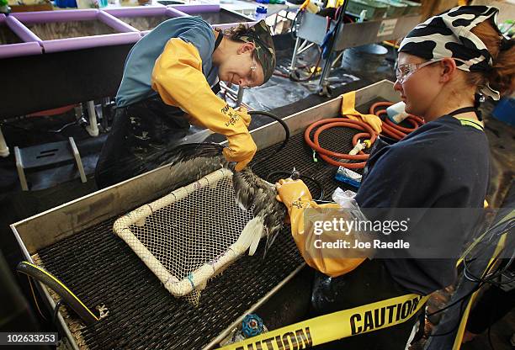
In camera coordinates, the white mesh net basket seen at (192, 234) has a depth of 53 inches.
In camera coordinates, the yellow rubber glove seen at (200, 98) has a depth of 52 inches.
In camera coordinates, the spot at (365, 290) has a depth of 50 inches.
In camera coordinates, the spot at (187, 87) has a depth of 51 inches.
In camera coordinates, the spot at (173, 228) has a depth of 54 inches.
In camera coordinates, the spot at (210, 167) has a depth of 63 inches.
